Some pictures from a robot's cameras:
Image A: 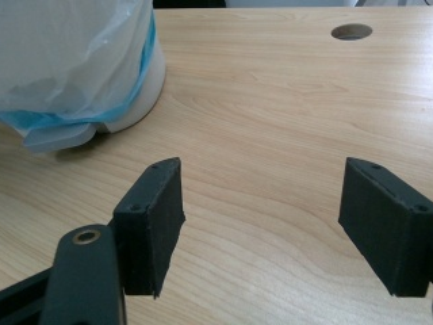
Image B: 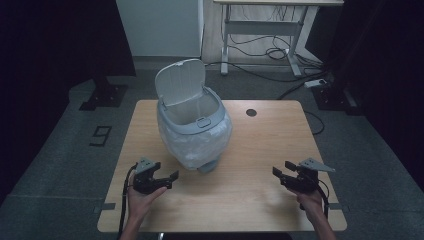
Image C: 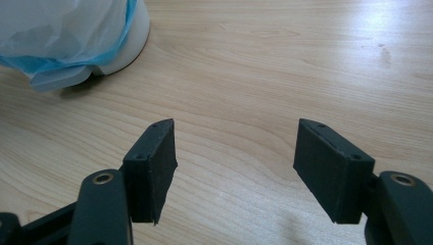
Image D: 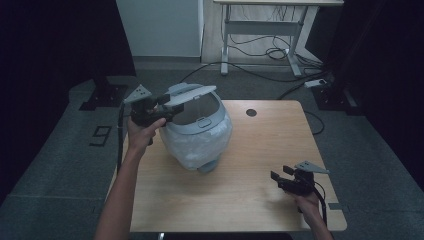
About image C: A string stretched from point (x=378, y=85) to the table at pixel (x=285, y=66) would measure 8.3 cm.
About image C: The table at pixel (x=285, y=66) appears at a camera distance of 22.9 cm.
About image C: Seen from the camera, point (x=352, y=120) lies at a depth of 17.2 cm.
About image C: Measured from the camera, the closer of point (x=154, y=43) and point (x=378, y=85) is point (x=378, y=85).
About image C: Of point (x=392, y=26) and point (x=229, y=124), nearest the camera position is point (x=229, y=124).
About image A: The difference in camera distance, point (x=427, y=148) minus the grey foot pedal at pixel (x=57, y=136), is -6.8 cm.
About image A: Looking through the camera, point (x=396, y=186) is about 7.7 cm away.
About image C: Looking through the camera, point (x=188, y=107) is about 21.5 cm away.
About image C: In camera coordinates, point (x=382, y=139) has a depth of 15.7 cm.
